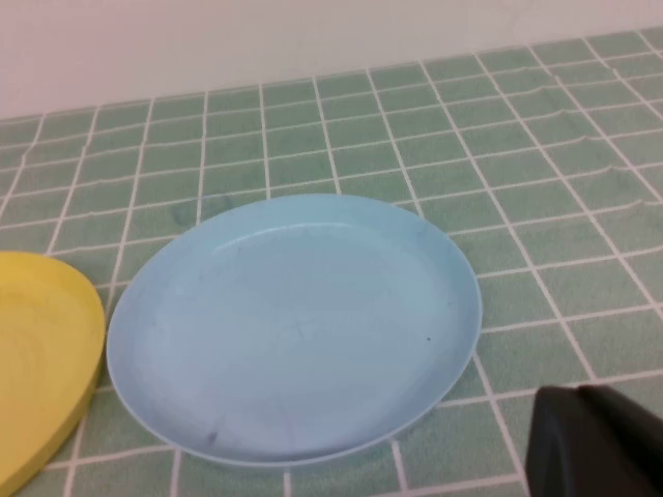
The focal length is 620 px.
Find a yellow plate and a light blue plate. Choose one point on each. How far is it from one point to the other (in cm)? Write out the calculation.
Yellow plate: at (40, 363), depth: about 33.1 cm
Light blue plate: at (294, 325), depth: about 33.5 cm
Offset across the image: about 13.4 cm
Depth offset = 33.5 - 33.1 = 0.4 cm
Total distance = sqrt(offset across the image^2 + depth offset^2) = sqrt(13.4^2 + 0.4^2) = 13.4 cm
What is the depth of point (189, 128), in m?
0.493
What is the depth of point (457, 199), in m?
0.404
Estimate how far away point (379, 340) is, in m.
0.323
